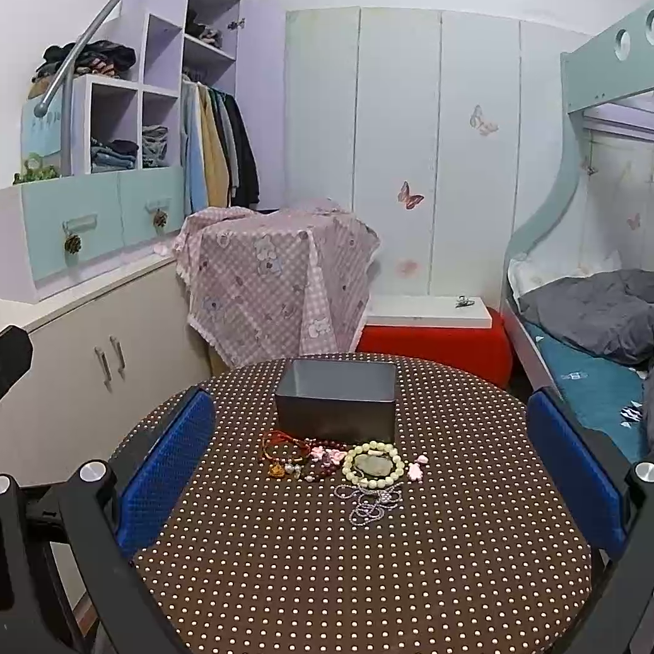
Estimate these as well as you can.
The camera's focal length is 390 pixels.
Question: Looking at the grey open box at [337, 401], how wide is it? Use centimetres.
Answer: 14.0 centimetres

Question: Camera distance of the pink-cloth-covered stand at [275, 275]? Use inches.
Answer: 47.8 inches

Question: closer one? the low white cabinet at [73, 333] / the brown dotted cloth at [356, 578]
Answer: the brown dotted cloth

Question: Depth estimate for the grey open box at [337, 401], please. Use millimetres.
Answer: 425 millimetres

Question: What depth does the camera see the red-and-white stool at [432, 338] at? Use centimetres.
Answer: 163.1 centimetres

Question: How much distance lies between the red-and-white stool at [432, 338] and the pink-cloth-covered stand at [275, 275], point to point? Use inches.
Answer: 29.6 inches

